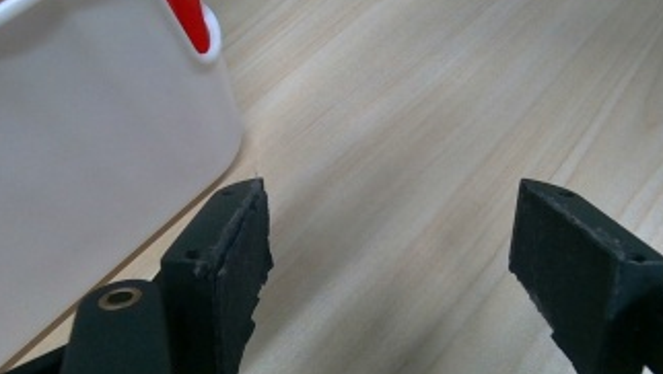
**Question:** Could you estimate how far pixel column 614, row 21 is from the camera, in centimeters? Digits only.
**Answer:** 17.8

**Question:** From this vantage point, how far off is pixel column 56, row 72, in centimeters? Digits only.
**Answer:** 8.6

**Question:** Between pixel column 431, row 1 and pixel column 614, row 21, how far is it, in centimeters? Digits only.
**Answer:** 7.6

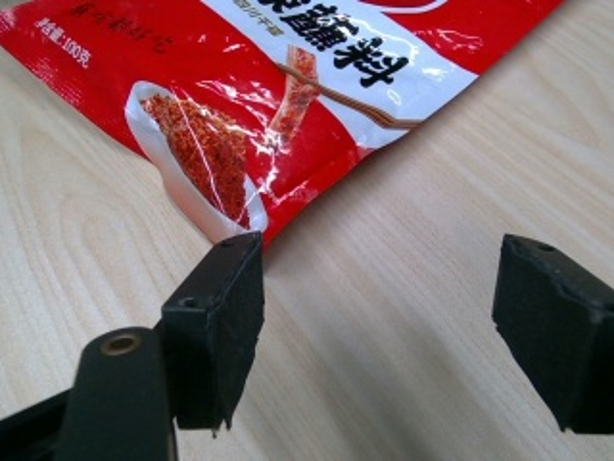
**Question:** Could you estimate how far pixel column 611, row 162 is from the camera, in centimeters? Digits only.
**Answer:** 14.6

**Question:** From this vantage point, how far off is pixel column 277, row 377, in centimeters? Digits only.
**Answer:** 12.4

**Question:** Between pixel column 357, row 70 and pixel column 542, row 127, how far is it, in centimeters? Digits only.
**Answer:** 7.5

